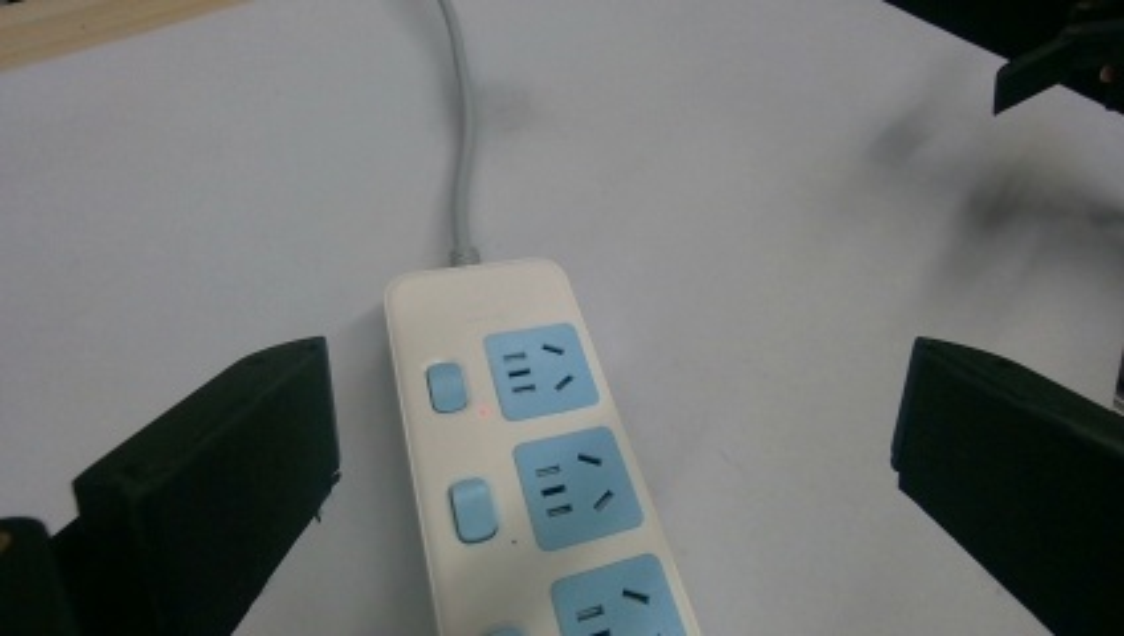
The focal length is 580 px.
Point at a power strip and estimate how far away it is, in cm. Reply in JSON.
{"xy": [547, 555], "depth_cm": 16.9}
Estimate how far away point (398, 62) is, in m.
0.328
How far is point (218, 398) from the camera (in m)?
0.068
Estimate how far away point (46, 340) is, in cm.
20.7
